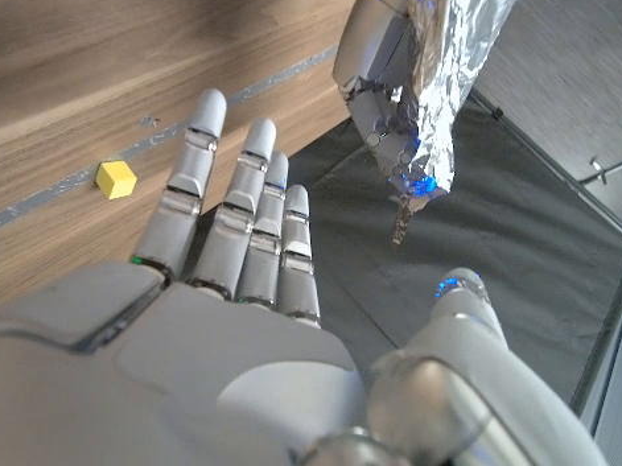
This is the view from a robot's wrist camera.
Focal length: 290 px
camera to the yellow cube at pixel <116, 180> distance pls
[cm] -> 30.3
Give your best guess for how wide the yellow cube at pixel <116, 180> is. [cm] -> 3.7
